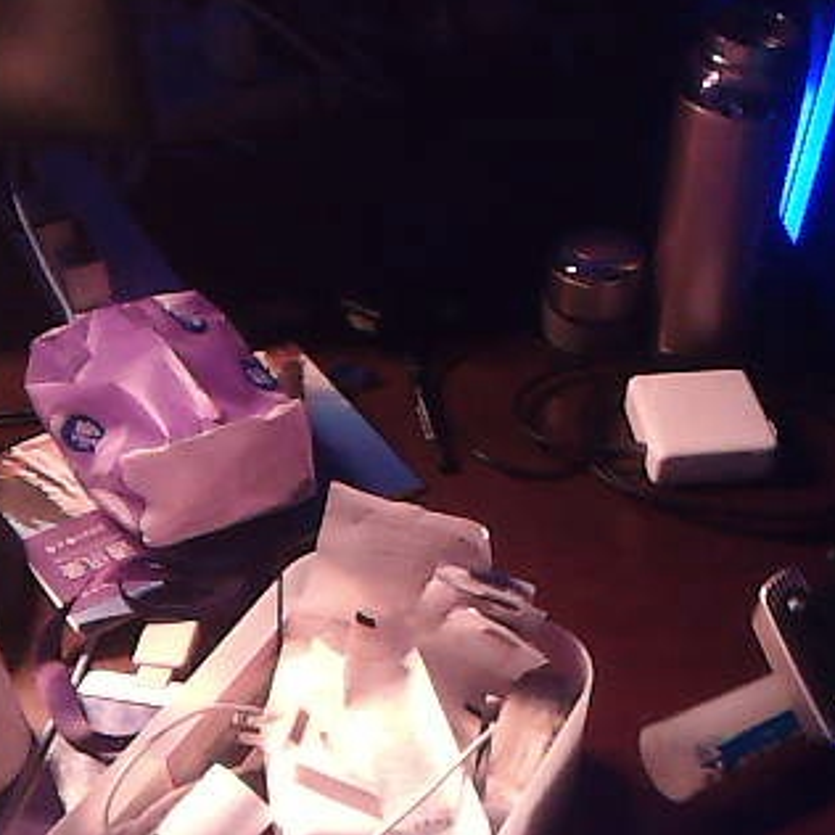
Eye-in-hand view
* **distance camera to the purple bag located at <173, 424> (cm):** 60.3
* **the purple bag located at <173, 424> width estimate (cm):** 12.1
